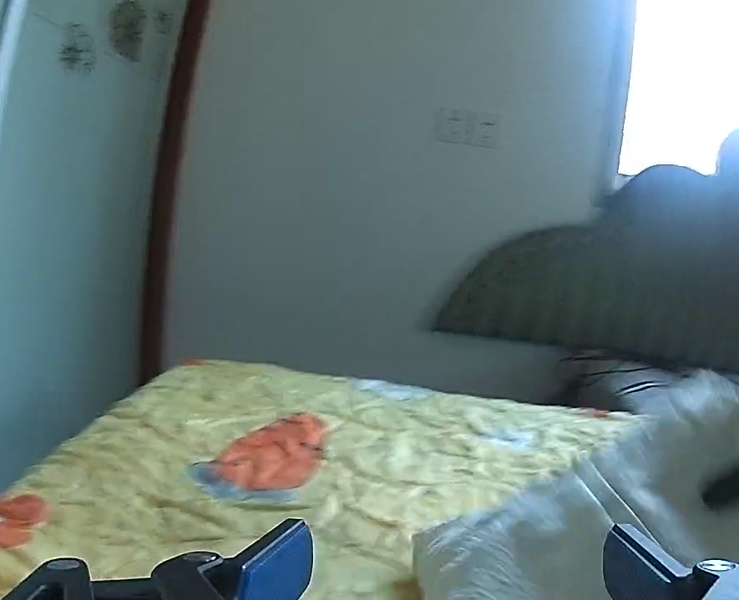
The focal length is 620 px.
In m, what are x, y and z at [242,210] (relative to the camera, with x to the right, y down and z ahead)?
(-0.338, -0.239, 1.622)

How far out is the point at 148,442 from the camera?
0.56 metres

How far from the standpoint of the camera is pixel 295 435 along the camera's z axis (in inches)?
25.17

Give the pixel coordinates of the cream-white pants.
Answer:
[541,592]

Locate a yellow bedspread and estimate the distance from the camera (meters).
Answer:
[139, 493], 0.453 meters

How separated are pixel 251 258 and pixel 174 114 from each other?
0.45m

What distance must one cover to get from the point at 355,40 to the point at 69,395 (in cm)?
111.5

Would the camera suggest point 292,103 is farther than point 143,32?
Yes

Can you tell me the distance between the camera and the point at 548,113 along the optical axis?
157.3 cm

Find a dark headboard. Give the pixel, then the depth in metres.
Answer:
(683,292), 1.566 metres

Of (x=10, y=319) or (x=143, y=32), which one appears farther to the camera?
(x=143, y=32)

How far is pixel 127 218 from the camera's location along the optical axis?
4.682 feet

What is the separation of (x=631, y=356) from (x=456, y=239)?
22.38 inches

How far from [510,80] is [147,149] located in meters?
0.95

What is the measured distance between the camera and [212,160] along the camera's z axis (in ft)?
5.28

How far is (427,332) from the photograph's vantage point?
1629 mm

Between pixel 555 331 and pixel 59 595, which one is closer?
pixel 59 595

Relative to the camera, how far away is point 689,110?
1605 millimetres

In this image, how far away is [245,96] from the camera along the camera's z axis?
5.223ft

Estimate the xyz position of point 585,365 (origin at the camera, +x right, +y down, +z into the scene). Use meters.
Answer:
(0.535, 0.156, 1.478)
